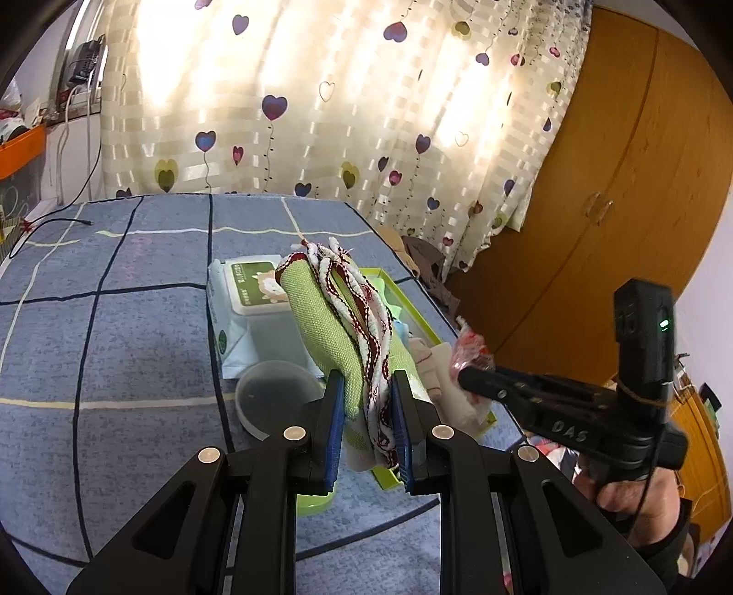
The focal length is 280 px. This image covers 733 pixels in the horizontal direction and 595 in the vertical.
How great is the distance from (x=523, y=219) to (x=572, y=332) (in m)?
0.448

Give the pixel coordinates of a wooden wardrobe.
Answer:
(618, 182)

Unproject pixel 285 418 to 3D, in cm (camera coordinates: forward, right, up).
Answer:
(19.4, -5.9, -8.3)

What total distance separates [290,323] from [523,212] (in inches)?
38.87

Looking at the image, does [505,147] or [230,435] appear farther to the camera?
[505,147]

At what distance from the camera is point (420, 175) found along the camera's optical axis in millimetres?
839

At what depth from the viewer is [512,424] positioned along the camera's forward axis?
0.319m

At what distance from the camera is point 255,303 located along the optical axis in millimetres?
240

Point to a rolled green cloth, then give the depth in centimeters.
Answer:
(320, 320), 12.0 centimeters

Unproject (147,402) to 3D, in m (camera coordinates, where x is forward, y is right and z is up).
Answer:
(0.193, -0.201, -0.089)

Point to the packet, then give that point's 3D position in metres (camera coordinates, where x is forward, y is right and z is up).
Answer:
(472, 354), at (0.202, 0.082, -0.036)

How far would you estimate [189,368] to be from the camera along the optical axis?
0.237 meters

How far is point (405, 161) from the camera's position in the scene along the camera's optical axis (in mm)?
773

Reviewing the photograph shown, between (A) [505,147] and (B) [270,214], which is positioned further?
(A) [505,147]

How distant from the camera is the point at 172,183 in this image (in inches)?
18.03

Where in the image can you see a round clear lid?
(274, 393)

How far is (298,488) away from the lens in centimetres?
6.6

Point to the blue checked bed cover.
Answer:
[114, 320]

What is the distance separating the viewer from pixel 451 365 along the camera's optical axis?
0.679 ft

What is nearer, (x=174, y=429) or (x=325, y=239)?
(x=174, y=429)

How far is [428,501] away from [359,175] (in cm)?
73.3

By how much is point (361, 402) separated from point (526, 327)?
3.367 feet
